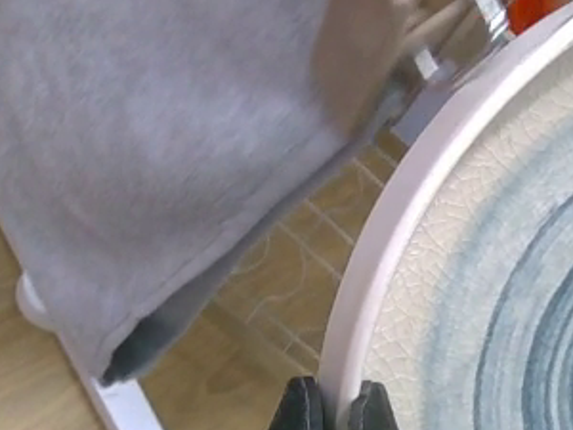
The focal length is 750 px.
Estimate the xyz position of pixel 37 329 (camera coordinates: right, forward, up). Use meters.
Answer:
(-0.181, 0.564, -0.085)

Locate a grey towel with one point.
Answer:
(104, 65)

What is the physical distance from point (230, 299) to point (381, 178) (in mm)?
218

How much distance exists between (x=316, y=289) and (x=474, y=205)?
0.539 metres

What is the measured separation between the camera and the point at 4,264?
57.8cm

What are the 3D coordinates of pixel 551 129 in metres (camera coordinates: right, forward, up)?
(0.051, 0.142, 0.017)

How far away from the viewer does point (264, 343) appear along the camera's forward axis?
63.3 cm

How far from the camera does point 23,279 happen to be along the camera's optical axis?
21.73 inches

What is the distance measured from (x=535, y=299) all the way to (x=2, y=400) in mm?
462

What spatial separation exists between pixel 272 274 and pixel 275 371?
0.085 m

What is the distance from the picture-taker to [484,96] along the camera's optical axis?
12.4cm

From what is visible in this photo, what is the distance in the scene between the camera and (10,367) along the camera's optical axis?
541mm

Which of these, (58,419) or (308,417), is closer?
(308,417)

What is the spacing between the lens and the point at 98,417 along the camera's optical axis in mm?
550

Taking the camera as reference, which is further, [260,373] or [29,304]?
[260,373]

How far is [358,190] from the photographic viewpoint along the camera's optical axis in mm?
748

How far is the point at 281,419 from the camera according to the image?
0.380ft

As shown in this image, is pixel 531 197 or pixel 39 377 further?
pixel 39 377
